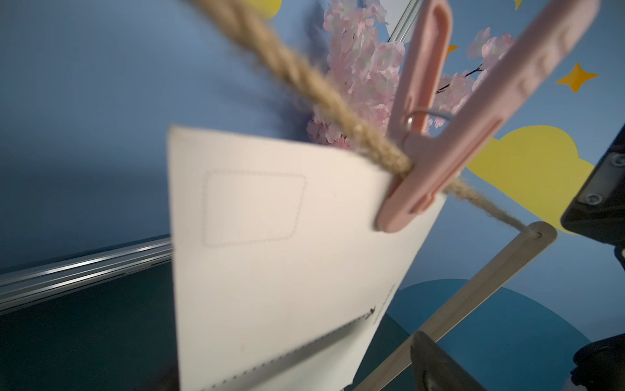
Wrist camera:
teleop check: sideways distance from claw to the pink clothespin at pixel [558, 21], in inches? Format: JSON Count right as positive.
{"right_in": 2.1}

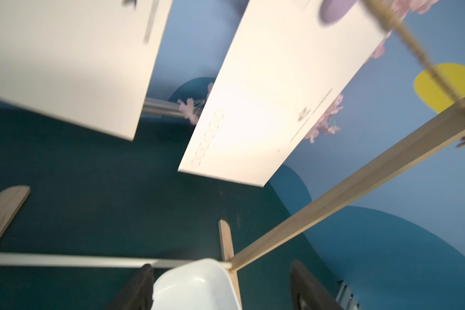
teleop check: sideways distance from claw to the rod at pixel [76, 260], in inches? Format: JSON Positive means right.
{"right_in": -8.8}

